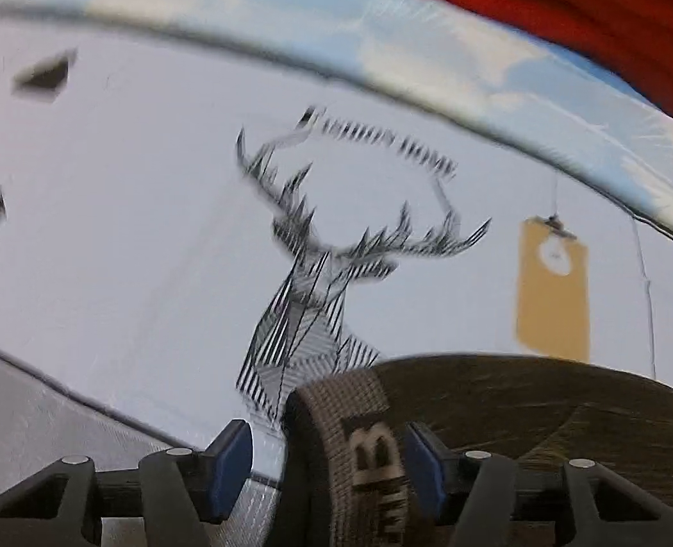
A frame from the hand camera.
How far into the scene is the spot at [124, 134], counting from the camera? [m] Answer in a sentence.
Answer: The spot at [124, 134] has a depth from the camera of 0.322 m.
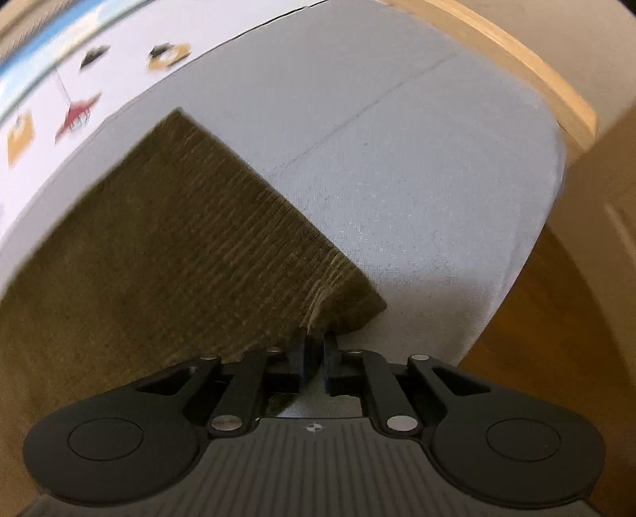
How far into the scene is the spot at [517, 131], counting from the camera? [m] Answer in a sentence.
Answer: The spot at [517, 131] has a depth from the camera of 0.207 m.
